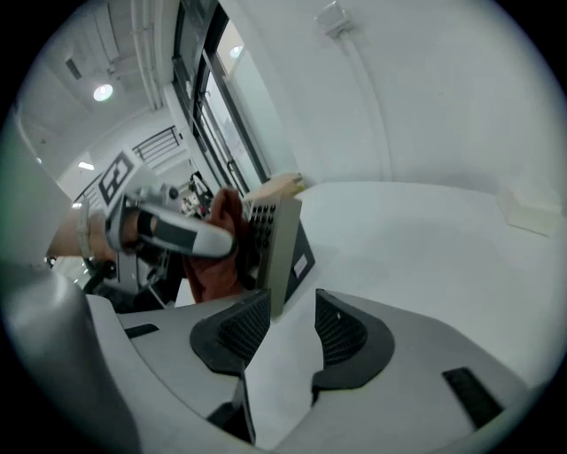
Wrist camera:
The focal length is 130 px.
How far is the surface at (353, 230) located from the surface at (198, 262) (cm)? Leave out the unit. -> 25.0
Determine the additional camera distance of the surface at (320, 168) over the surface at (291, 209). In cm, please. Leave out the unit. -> 37.1
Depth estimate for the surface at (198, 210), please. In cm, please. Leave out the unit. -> 330.1
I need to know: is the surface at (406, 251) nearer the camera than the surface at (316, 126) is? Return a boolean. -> True
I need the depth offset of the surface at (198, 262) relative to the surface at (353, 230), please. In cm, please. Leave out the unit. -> -12.5
